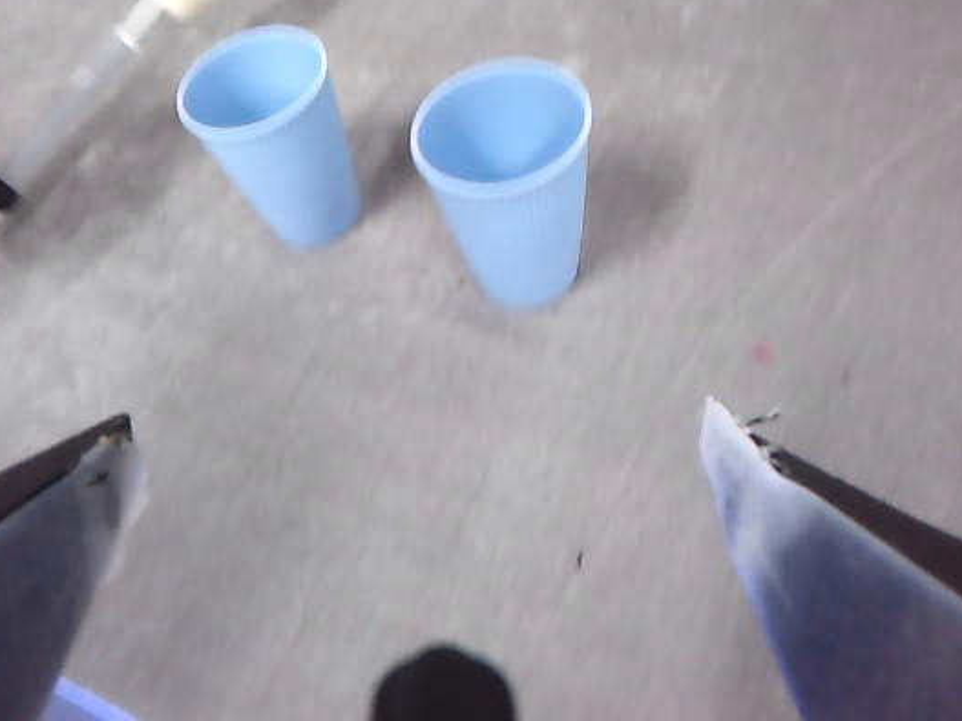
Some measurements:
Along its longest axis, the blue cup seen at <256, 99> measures 4.8 inches.
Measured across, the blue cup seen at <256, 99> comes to 2.8 inches.
